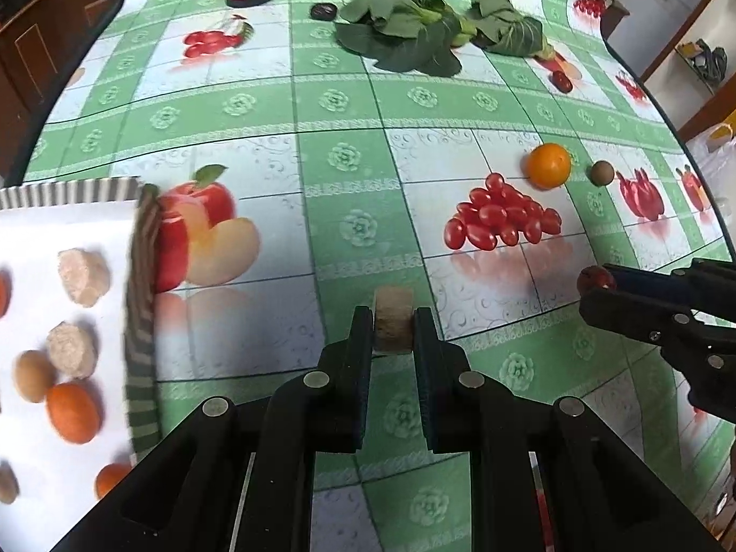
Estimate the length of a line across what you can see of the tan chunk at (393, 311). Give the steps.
Physical size ≈ 2.8 cm
Endpoints: (393, 285), (393, 354)
Apparent size = 354 − 285 = 69 px
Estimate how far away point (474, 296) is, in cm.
17.8
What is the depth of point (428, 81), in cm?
24.9
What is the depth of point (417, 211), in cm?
19.3
